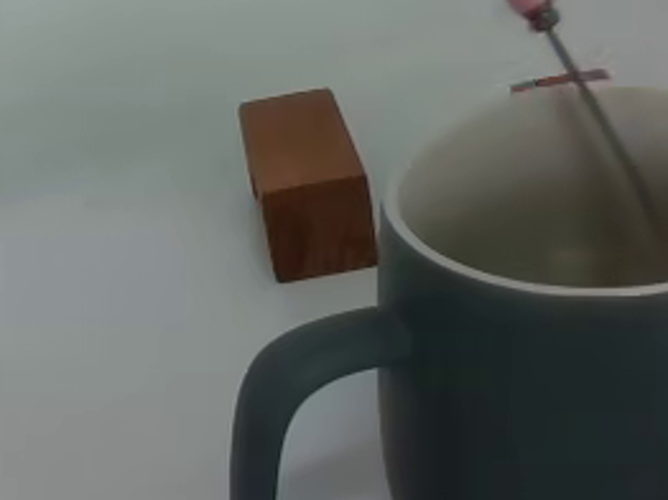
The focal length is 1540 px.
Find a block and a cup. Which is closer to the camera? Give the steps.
Block: at (309, 184), depth ≈ 41.5 cm
Cup: at (633, 455), depth ≈ 26.1 cm
Compare the depths: 26.1 < 41.5
Closer to the camera: cup
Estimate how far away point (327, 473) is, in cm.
35.3
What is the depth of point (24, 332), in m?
0.428
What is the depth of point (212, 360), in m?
0.400
